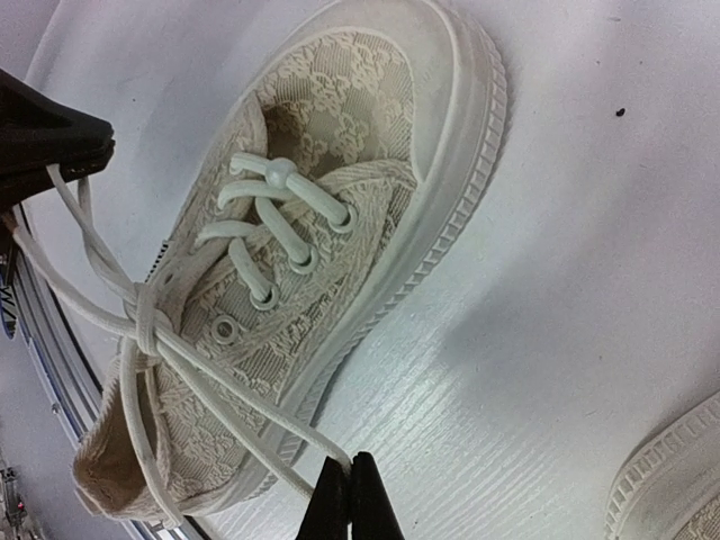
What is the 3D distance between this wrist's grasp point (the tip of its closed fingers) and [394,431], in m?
0.067

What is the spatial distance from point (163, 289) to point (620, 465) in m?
0.180

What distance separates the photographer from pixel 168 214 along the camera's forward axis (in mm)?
214

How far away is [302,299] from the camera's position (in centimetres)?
11.1

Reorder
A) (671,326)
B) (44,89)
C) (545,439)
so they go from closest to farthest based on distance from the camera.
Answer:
(671,326)
(545,439)
(44,89)

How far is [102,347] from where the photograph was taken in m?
0.257

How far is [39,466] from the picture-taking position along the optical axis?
352 millimetres

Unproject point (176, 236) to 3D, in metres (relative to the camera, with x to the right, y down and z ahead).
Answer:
(-0.062, -0.012, 0.127)

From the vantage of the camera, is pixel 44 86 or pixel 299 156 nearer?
pixel 299 156

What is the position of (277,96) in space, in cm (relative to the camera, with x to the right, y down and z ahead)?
(-2.6, -6.0, 12.3)

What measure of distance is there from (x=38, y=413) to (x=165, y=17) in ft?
1.408

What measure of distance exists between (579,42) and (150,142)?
24.8 centimetres

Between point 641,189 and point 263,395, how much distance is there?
15.0 cm

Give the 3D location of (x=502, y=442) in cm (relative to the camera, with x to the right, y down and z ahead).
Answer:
(6.0, 6.8, 13.7)

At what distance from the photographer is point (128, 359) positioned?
99 millimetres

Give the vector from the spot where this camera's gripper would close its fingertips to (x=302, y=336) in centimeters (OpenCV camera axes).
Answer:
(-1.7, -3.2, 1.9)

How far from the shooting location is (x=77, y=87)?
28.4 cm

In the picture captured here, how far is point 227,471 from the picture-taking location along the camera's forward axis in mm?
119

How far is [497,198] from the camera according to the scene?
13.6cm

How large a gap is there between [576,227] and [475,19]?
9.6 cm

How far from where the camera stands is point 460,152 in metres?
0.105

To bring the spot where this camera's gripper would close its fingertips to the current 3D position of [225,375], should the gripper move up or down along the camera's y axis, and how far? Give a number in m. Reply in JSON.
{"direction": "up", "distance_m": 0.024}

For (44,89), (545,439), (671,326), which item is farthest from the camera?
(44,89)

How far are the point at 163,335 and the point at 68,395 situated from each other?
0.291 metres

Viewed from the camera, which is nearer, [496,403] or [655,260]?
[655,260]

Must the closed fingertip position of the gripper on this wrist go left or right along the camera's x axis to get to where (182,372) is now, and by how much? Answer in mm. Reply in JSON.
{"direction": "left", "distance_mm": 48}
